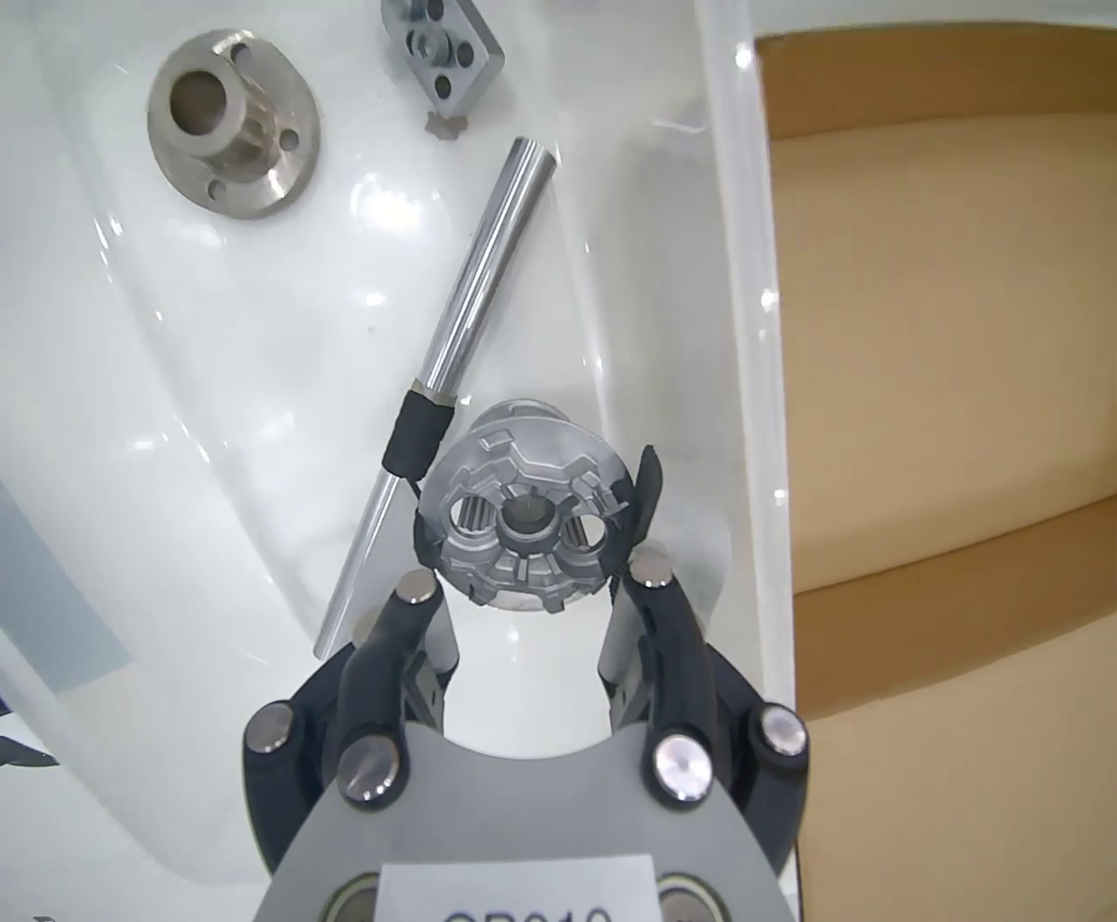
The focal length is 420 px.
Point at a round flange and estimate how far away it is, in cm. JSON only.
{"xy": [231, 144], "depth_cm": 12.1}
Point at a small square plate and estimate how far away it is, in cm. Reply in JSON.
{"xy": [441, 44], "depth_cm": 11.6}
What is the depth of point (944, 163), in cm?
15.4
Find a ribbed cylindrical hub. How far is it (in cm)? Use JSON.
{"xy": [515, 490], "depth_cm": 10.6}
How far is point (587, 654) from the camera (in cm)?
22.1
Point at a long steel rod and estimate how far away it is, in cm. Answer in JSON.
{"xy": [476, 288], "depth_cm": 15.2}
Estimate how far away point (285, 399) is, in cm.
16.7
